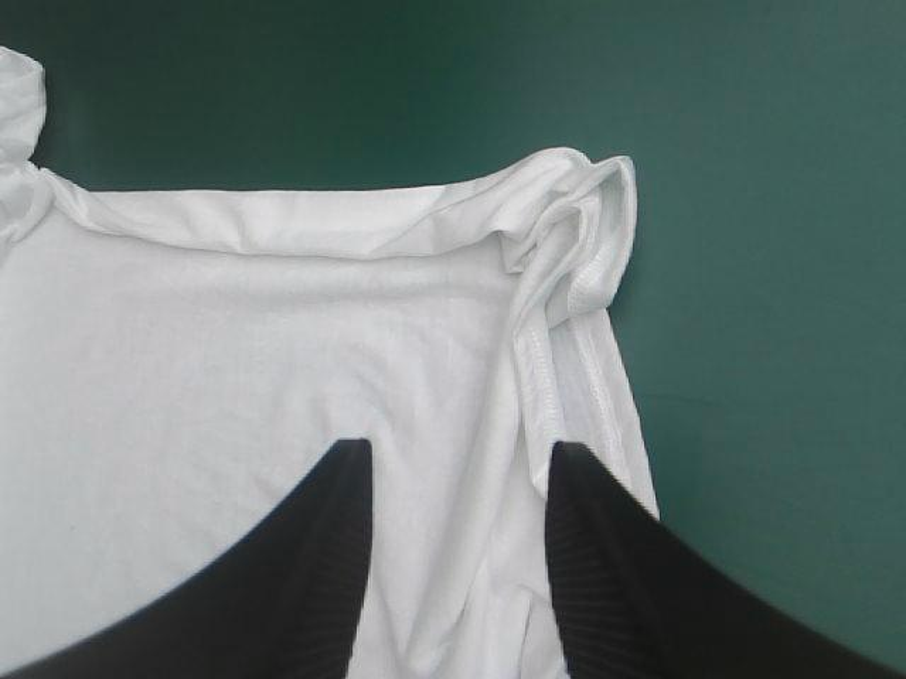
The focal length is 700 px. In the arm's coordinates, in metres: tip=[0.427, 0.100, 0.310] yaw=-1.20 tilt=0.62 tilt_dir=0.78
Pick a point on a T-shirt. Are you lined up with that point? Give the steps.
T-shirt: at (256, 355)
Going straight down, the gripper lands at: (576, 467)
Offset right in the image ≈ -0.173 m
Offset up in the image ≈ 0.055 m
Image right, in the arm's axes = (cos(yaw), sin(yaw)) = (cos(-1.20), sin(-1.20)) = (0.362, -0.932)
Image up, in the arm's axes = (-sin(yaw), cos(yaw)) = (0.932, 0.362)
Move = offset right · image right + offset up · image up = -0.173 · (0.362, -0.932) + 0.055 · (0.932, 0.362) = (-0.011, 0.181) m
Goal = tip + move = (0.427, 0.100) + (-0.011, 0.181) = (0.416, 0.281) m
Distance to move = √((-0.011)² + 0.181²) = 0.181 m
Lined up (within 0.02 m)? 0.181 ≥ 0.02, so no
